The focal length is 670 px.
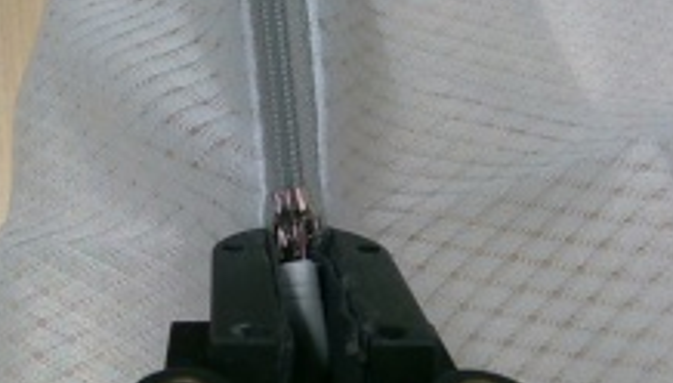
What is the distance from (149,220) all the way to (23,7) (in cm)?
7.6

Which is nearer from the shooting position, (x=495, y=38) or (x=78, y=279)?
(x=78, y=279)

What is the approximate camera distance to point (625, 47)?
184 millimetres

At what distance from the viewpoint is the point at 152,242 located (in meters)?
0.137

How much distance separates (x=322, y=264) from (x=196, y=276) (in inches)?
1.92

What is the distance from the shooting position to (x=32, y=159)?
0.152 metres

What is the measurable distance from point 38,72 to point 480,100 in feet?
0.356

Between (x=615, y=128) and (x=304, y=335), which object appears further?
(x=615, y=128)

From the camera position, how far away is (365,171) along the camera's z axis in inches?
6.12

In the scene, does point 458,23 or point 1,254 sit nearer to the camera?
point 1,254

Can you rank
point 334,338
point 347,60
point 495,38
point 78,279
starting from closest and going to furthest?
1. point 334,338
2. point 78,279
3. point 347,60
4. point 495,38

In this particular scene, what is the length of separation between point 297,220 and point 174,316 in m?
0.045

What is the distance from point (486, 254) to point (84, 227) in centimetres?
9.0

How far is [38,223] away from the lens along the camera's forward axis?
0.146 metres

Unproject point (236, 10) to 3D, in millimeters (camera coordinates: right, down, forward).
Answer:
(-22, -38, 144)

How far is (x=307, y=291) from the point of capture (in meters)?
0.092

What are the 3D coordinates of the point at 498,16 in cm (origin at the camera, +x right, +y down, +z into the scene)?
(4.0, -4.4, 18.2)

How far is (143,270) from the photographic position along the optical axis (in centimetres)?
13.6

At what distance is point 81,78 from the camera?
156mm

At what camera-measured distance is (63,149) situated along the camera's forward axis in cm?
15.2

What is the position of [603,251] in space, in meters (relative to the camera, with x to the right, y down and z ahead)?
(0.058, 0.014, 0.160)

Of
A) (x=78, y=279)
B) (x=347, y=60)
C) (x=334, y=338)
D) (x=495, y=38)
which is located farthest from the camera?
(x=495, y=38)
